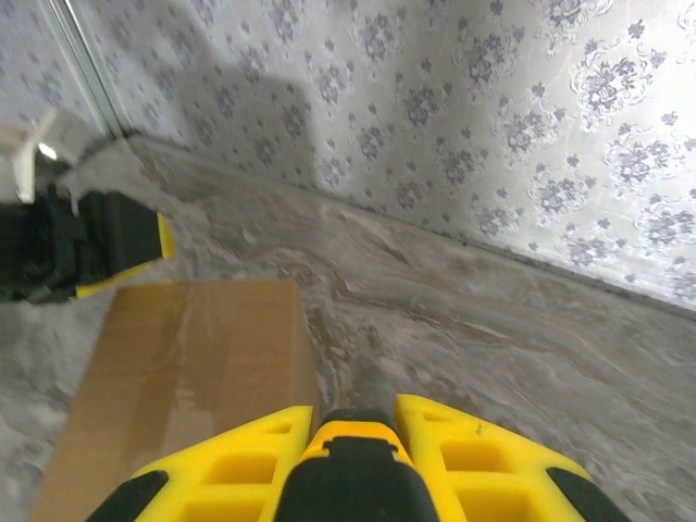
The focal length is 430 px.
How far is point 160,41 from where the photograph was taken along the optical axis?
593mm

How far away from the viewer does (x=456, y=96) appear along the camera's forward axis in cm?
45.6

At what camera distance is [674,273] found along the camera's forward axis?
478mm

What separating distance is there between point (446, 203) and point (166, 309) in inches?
15.16

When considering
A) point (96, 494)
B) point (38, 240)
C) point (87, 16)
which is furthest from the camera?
point (87, 16)

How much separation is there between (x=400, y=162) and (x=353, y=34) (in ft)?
0.528

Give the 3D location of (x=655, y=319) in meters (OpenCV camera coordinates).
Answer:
(0.354, 0.067, 0.486)

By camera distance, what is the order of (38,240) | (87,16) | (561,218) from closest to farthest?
(38,240), (561,218), (87,16)

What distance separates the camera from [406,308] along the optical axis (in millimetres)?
495

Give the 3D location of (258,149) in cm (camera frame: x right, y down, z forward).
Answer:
(-14.0, -17.2, 65.0)

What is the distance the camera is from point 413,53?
44.6 centimetres

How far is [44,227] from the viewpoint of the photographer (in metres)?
0.256

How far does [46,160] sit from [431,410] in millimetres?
314

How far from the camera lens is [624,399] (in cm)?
42.3

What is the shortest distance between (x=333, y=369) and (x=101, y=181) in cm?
48.2

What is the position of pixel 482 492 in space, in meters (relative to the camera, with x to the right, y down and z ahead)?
(0.018, 0.030, 0.056)

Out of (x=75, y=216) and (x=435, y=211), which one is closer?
(x=75, y=216)

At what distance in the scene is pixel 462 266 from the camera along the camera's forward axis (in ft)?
1.765

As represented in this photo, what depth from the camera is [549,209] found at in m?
0.496

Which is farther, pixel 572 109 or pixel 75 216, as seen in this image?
pixel 572 109

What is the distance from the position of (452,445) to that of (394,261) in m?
0.478

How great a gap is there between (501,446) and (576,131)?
441mm

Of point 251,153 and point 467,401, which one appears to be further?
point 251,153
